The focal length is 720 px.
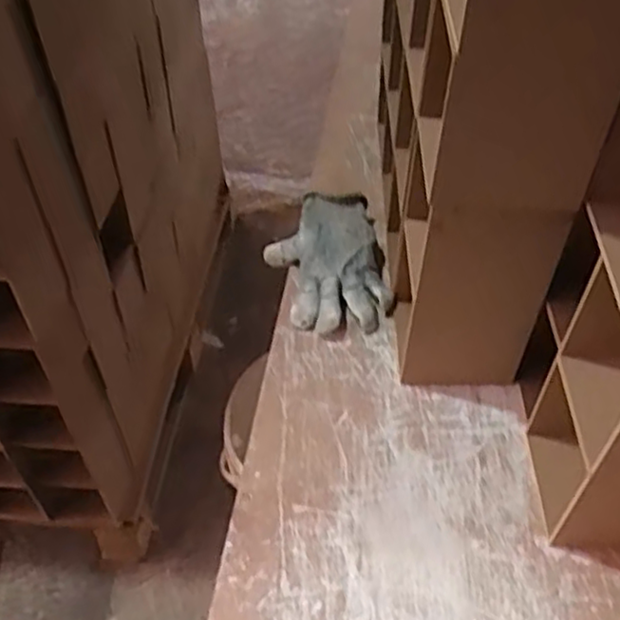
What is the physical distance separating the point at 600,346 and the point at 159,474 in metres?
0.99

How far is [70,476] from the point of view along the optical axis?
3.697ft

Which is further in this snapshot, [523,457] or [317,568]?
[523,457]

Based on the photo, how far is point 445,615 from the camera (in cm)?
52.3

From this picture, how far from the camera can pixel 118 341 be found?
119.5 centimetres

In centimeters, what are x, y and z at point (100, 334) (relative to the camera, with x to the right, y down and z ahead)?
(-31.5, 3.9, 110.3)

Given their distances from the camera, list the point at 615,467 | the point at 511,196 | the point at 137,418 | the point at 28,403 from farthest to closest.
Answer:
the point at 137,418, the point at 28,403, the point at 511,196, the point at 615,467

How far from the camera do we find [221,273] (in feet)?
5.74

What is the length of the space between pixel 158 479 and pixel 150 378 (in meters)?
0.19

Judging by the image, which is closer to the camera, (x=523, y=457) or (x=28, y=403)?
(x=523, y=457)

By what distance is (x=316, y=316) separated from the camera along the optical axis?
0.72 metres

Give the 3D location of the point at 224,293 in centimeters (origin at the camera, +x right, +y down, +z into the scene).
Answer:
(-20.1, -3.6, 172.1)

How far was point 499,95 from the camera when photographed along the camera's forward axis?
18.26 inches

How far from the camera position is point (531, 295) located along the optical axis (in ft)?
1.98

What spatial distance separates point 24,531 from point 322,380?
0.91m

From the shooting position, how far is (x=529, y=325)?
0.63 m

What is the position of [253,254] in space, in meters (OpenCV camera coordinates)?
(-0.143, -0.137, 1.847)

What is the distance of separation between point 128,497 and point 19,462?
193 millimetres

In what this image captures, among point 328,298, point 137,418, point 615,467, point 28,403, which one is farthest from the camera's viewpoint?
point 137,418

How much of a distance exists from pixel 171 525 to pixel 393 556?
0.84 meters

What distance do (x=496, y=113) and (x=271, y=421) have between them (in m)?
0.33

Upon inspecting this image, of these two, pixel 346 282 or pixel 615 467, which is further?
pixel 346 282

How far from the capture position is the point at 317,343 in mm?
710
